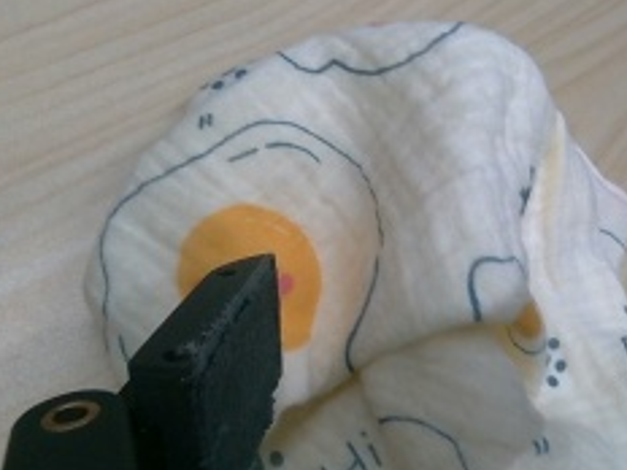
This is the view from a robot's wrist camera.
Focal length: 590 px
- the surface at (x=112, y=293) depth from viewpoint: 12.4 cm.
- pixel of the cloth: (x=417, y=190)
